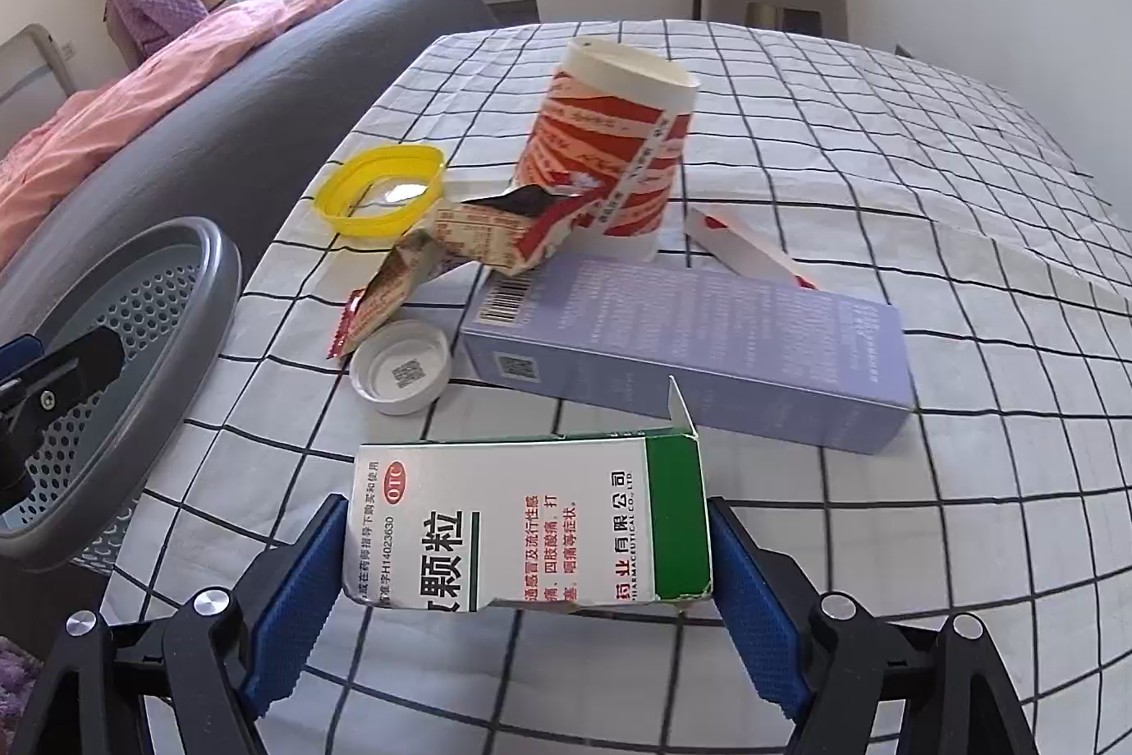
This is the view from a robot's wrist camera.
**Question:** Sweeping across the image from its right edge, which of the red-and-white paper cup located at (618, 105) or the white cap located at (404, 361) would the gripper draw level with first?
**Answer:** The red-and-white paper cup.

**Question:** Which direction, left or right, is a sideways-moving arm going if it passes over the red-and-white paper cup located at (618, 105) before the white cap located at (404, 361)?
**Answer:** Left.

